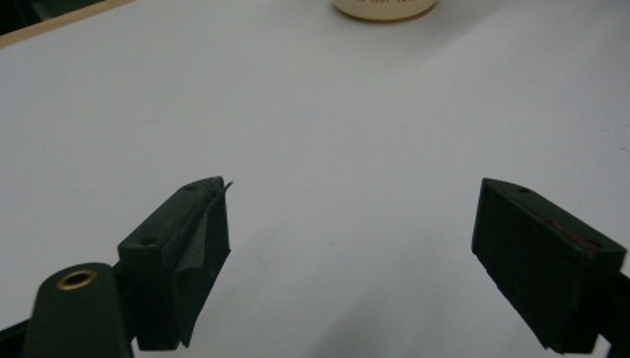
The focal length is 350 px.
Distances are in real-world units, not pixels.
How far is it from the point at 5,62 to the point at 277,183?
0.946ft

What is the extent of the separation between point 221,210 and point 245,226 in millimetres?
78

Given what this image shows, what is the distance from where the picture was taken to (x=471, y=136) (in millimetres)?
202

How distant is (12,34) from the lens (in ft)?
1.255

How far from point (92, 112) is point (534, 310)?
0.273m

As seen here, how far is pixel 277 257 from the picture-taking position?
15.8 cm

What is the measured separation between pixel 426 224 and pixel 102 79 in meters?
0.262

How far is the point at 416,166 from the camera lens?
0.189 metres

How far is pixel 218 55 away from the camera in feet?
0.932

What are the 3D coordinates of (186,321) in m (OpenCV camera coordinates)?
(-0.027, 0.030, 0.073)

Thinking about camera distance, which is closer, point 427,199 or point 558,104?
point 427,199

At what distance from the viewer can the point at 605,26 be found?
0.915ft

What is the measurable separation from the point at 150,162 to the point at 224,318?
11.0 cm

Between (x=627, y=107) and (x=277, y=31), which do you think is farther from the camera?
(x=277, y=31)

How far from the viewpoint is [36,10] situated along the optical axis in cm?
126.8

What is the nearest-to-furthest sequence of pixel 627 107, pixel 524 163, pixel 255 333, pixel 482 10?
pixel 255 333, pixel 524 163, pixel 627 107, pixel 482 10

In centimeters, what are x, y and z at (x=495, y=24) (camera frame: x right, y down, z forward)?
(15.1, -12.8, 29.0)

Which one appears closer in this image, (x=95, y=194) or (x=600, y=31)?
(x=95, y=194)

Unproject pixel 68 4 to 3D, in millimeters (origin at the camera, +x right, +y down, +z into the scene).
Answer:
(-958, -679, 1362)

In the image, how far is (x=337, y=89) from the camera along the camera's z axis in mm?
241

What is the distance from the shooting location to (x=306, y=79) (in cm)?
25.2

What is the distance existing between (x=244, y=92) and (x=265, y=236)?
12.2 centimetres

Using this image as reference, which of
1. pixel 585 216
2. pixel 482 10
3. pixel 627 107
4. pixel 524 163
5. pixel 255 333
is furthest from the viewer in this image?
pixel 482 10
